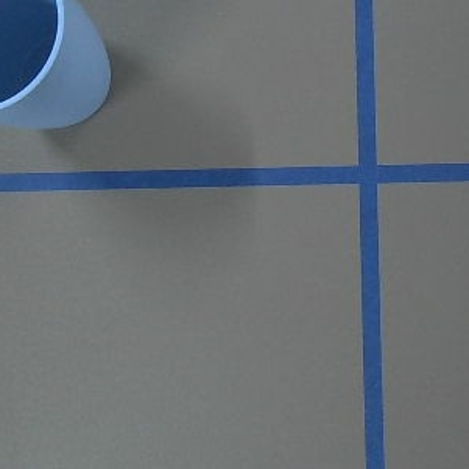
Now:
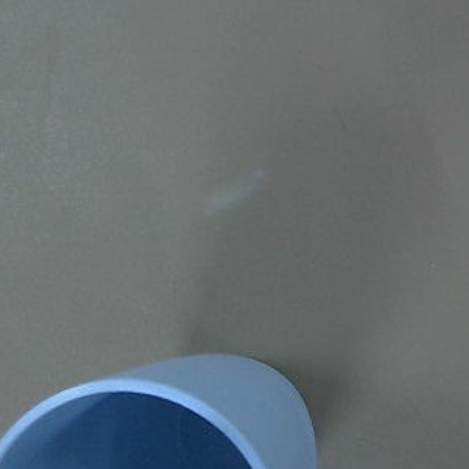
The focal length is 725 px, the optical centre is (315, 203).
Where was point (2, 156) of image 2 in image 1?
out of view
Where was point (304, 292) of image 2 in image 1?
[134, 4]
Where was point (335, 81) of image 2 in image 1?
out of view
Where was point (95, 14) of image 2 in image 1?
out of view
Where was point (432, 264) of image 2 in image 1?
[219, 11]
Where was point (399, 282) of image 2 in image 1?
[195, 16]
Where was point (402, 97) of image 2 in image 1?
out of view
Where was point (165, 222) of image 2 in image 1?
out of view
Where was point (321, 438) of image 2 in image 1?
[114, 98]
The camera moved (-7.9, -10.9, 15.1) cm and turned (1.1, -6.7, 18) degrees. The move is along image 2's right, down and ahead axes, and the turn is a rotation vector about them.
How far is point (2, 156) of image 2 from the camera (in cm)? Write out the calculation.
In image 1: out of view, so can't triangulate
Depth ≈ 29.5 cm
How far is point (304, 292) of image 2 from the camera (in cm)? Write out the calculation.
In image 1: (134, 4)
Lens distortion: small
Without the rotation = (134, 4) rotated by (-1.1, 6.7, -18) degrees = (173, 74)
Parallax in y = 74 - 292 = -218 px
Pixels from centre = 74 - 203 = -129 px
Depth = (focal length · move down - pixels from centre · move ahead) / parallax = (725 · (-10.9) - (-129) · 15.1) / (-218) = (-7902.5 - (-1947.9)) / (-218) = -5954.6 / (-218) = 27.3 cm
